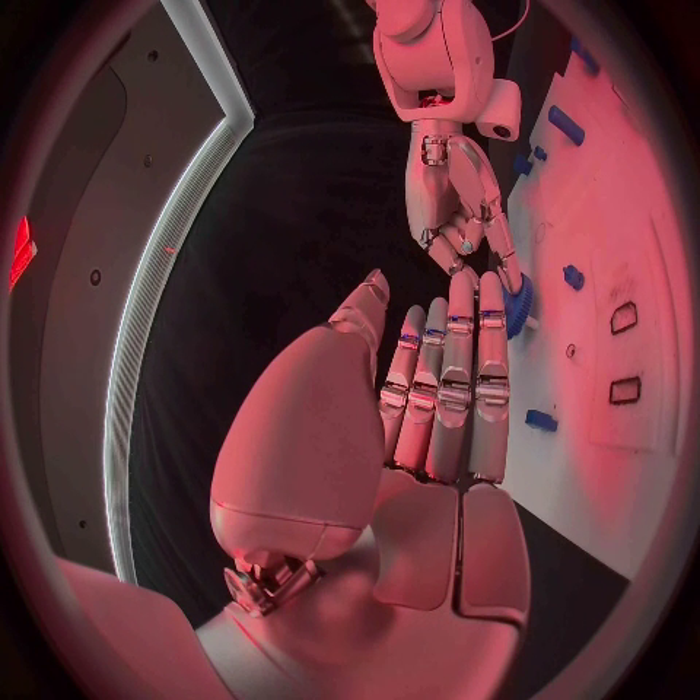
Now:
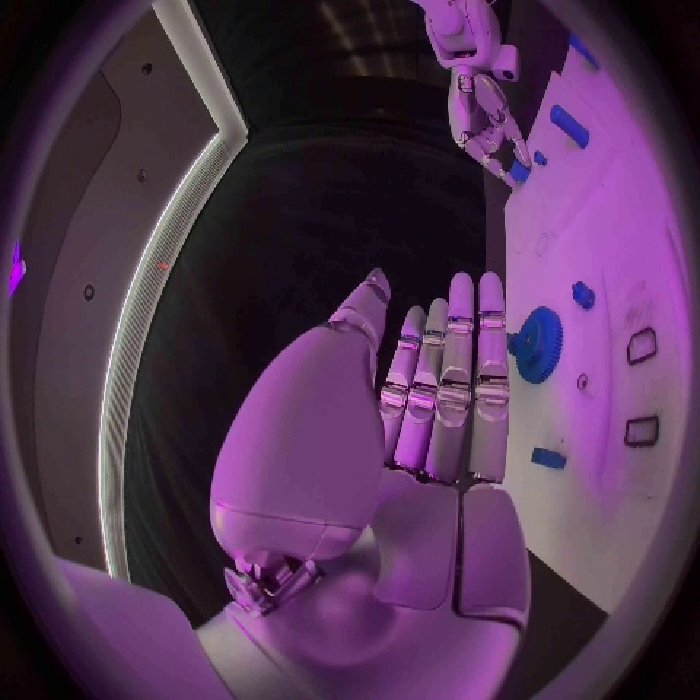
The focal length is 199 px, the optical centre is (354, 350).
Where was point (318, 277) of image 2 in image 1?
[325, 262]
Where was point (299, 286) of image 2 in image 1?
[306, 270]
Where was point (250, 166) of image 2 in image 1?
[256, 153]
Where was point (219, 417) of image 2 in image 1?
[225, 399]
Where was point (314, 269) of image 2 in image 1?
[321, 253]
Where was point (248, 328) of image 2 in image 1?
[255, 311]
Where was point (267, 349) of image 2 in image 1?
[274, 331]
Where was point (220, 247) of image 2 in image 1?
[227, 232]
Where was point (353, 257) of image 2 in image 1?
[359, 243]
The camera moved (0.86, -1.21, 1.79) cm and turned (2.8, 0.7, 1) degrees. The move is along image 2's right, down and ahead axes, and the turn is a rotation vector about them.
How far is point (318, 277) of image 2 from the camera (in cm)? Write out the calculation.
In image 1: (325, 262)
Lens distortion: too large to triangulate
Depth ~ 65.4 cm
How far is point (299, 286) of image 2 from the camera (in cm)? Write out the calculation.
In image 1: (306, 270)
Lens distortion: too large to triangulate
Depth ~ 66.2 cm
